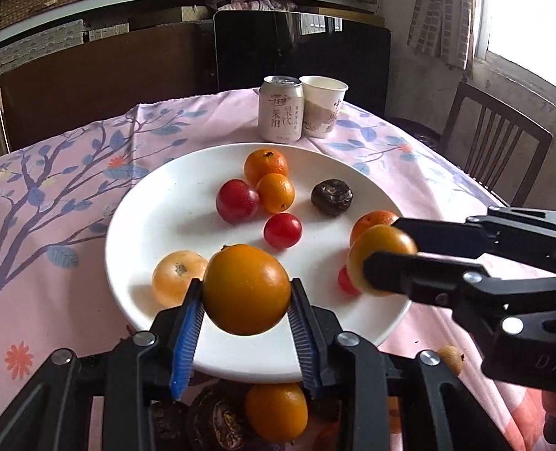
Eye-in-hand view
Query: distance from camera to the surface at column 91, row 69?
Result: 71.8 centimetres.
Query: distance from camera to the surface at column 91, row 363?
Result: 6.3 centimetres.
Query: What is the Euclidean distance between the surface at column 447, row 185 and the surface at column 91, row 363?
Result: 41.1 centimetres.
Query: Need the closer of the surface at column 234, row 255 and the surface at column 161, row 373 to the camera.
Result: The surface at column 161, row 373.
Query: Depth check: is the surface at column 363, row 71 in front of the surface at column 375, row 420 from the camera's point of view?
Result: No.
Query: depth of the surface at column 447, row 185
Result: 33.5 centimetres.
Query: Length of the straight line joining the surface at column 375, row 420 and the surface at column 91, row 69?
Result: 113.1 centimetres.
